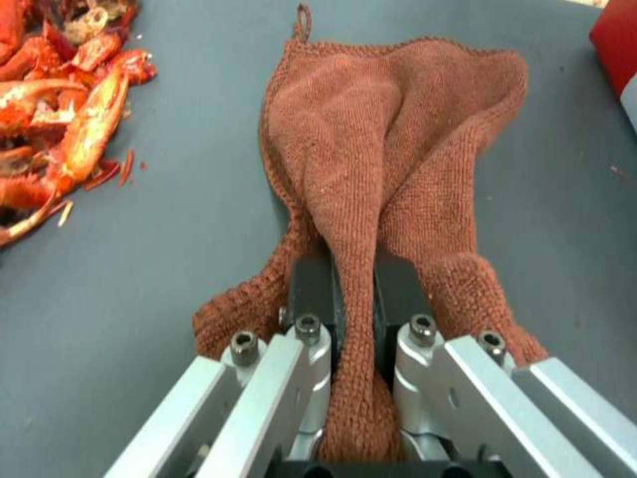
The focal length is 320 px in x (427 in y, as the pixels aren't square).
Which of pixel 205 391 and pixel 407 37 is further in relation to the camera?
pixel 407 37

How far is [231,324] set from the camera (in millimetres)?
114

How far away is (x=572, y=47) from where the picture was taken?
0.25 metres

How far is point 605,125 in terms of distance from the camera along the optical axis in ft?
0.65

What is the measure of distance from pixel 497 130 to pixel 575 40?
6.88 inches

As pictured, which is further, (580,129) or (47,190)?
(580,129)

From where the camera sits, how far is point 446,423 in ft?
0.26

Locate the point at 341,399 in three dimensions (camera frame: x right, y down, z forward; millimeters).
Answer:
(7, 34, 93)

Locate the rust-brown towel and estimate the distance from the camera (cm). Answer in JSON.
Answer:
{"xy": [392, 153], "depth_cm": 15.2}

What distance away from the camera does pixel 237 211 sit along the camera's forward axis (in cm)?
13.7

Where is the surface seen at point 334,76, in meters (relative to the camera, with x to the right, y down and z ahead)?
(0.009, -0.066, 0.171)

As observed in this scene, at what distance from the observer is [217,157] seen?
5.93 inches

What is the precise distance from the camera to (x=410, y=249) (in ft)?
0.43

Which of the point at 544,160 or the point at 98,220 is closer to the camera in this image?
the point at 98,220

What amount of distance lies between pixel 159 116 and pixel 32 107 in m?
0.05

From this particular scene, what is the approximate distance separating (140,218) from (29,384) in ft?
0.17

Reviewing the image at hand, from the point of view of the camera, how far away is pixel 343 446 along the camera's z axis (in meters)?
0.09

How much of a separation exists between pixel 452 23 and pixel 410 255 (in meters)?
0.18
